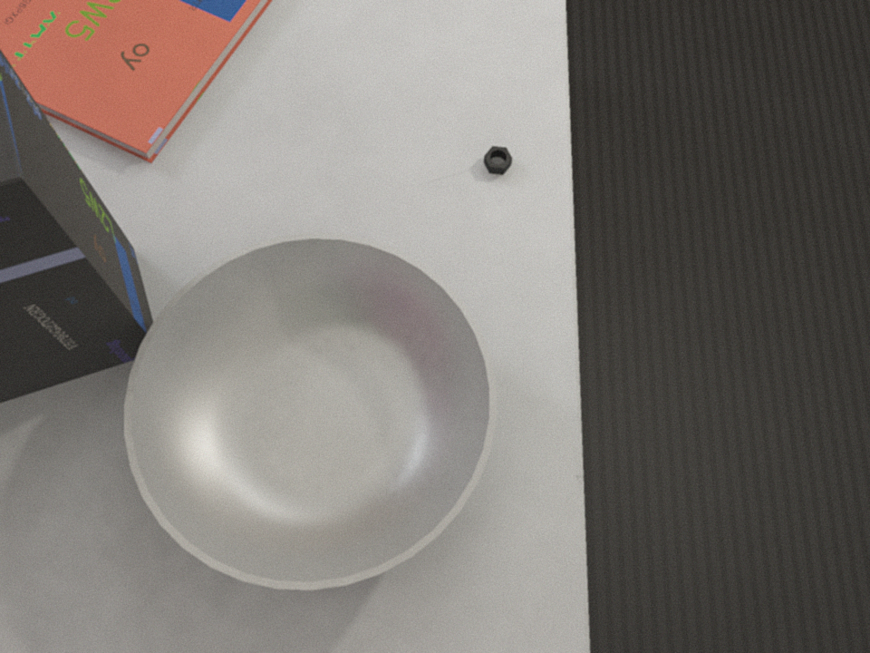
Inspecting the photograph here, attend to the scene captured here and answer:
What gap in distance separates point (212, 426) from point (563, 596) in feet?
0.558

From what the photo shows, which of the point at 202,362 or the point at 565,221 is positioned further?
the point at 565,221

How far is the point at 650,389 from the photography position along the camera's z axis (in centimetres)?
108.0

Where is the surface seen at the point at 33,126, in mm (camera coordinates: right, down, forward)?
(-140, -70, 296)

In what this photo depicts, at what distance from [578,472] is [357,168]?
190 mm

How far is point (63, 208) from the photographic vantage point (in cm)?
30.0

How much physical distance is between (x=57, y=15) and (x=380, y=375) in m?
0.270

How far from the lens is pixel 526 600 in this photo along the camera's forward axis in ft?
1.186

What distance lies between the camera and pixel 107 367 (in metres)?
0.395

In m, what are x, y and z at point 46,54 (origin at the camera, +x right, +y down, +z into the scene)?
(-0.206, -0.144, 0.451)

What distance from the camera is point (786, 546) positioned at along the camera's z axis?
101.0 cm

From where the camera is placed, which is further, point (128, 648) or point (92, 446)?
point (92, 446)

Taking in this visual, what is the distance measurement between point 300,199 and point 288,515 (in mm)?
160

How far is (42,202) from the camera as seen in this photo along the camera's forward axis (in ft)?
0.894

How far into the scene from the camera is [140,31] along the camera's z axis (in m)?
0.458

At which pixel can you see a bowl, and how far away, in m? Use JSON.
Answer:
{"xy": [310, 411], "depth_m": 0.387}

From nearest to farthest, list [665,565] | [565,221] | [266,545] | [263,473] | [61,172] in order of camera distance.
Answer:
[61,172], [266,545], [263,473], [565,221], [665,565]

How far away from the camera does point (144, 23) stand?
46.0 centimetres
